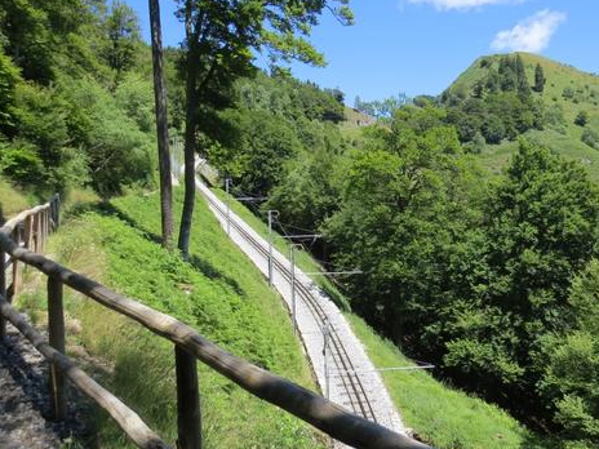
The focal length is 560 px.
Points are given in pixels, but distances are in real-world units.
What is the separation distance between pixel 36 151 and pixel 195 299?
1006 centimetres

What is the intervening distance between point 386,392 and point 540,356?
8.37m

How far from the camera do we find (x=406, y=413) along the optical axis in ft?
69.1

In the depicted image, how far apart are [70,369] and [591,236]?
28505mm

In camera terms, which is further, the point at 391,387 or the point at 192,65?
the point at 391,387

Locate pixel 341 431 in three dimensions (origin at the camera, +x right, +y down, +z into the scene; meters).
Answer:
(0.15, 0.76, 2.04)

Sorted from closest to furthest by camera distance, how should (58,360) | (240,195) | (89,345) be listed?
1. (58,360)
2. (89,345)
3. (240,195)

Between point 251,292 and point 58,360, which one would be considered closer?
point 58,360

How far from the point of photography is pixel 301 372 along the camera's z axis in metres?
20.7

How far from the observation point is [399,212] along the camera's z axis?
113 ft

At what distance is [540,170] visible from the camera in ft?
95.5

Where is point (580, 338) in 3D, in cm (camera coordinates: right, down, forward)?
(1076, 438, 2123)

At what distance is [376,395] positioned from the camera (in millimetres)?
22172

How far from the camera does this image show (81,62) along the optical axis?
32.2 metres

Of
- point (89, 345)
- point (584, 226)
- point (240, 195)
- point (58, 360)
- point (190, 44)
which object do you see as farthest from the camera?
point (240, 195)

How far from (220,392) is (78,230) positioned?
28.1 feet

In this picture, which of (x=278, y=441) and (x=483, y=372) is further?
(x=483, y=372)

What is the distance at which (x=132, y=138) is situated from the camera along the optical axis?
26.9 m

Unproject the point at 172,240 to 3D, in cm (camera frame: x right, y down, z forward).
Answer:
(-420, 54, 1839)

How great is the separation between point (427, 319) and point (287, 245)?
65.9ft

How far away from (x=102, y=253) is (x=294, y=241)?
5098 centimetres

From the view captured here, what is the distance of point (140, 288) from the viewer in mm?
12052

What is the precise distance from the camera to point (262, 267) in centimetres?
3950
